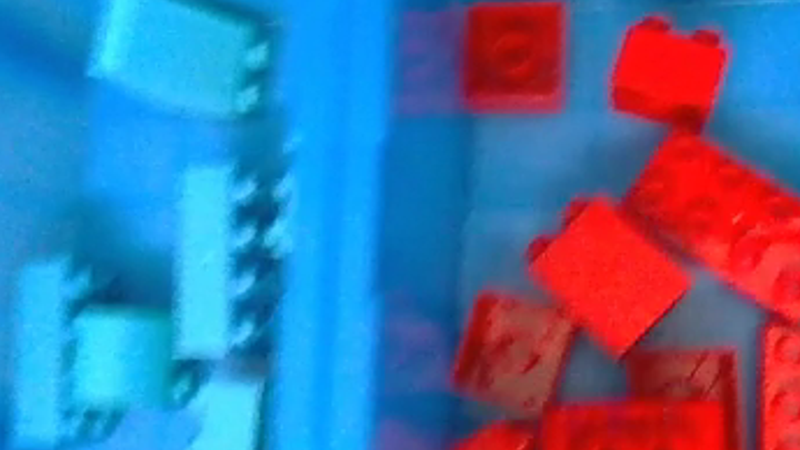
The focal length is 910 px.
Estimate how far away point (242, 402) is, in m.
0.291
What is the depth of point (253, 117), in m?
0.337
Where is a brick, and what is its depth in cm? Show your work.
Pixel: (759, 235)
Endpoints: (709, 268), (767, 179)
Apparent size = √((767 - 709)² + (268 - 179)²) = 106 px
Actual size ≈ 3.2 cm
Distance = focal length × actual size / apparent size = 910 × 3.2 / 106 = 27.5 cm
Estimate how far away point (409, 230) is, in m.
0.235
